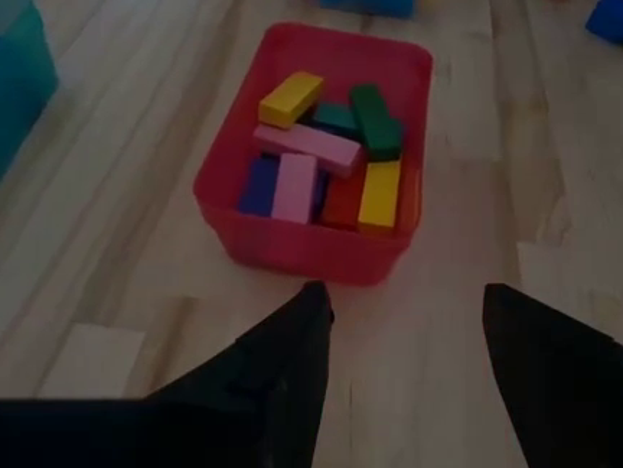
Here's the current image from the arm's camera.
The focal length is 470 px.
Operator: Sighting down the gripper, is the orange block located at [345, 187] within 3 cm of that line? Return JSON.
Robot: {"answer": false}
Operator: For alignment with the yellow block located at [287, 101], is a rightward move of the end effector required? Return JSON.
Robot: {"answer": false}
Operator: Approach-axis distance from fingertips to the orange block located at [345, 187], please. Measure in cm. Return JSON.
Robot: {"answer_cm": 22.6}
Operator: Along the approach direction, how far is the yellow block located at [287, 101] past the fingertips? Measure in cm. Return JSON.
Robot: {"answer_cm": 25.2}
